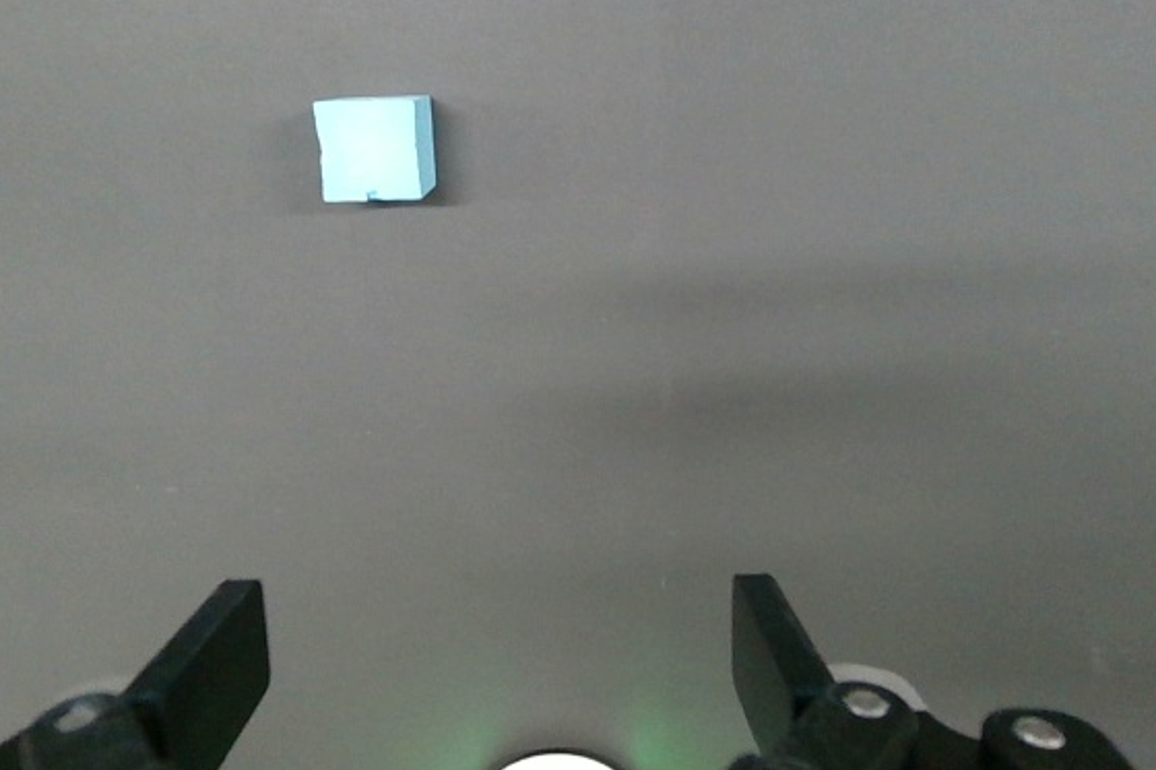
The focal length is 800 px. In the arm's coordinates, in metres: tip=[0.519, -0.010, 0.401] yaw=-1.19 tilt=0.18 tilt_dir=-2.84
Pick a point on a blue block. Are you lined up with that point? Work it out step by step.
Blue block: pixel (374, 141)
Going straight down, the gripper lands at: (546, 258)
Gap right in the picture ≈ -0.100 m
Gap up in the picture ≈ 0.085 m
Picture right, in the arm's axes = (cos(yaw), sin(yaw)) = (cos(-1.19), sin(-1.19)) = (0.372, -0.928)
Picture up, in the arm's axes = (-sin(yaw), cos(yaw)) = (0.928, 0.372)
Move = gap right * picture right + gap up * picture up = -0.100 * (0.372, -0.928) + 0.085 * (0.928, 0.372) = (0.042, 0.124) m
New position = tip + move = (0.519, -0.010) + (0.042, 0.124) = (0.561, 0.114) m
Distance to move = sqrt(0.042^2 + 0.124^2) = 0.131 m
Lined up (within 0.02 m)? 0.131 >= 0.02, so no
